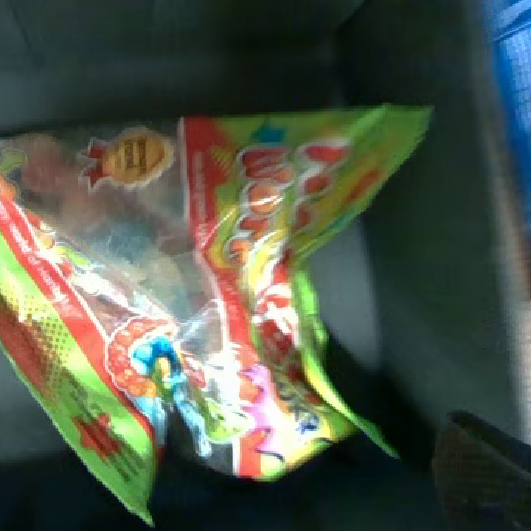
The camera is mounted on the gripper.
[request] gripper pushed 10 cm where it points... still short of the green packet at pixel (168,295)?
1) No 2) Yes
[reply] 1
[request] What lateral offset do the fingertips have to make up to be aligned with the green packet at pixel (168,295) in cm? A rough figure will do.
[reply] 1 cm to the left
